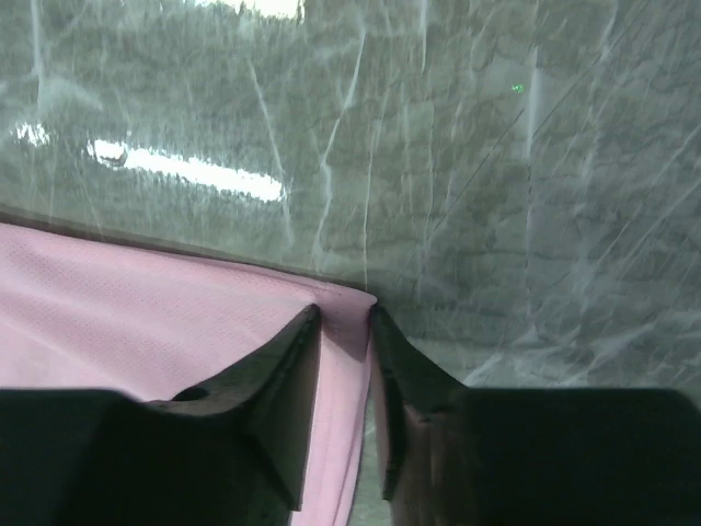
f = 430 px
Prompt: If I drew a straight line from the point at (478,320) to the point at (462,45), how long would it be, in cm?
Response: 8 cm.

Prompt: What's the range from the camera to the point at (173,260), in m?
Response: 0.16 m.

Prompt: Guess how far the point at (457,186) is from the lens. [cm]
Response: 12 cm.

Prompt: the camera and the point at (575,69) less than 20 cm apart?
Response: Yes.

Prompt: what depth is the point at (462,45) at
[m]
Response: 0.11 m.

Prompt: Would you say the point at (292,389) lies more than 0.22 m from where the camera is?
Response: No.

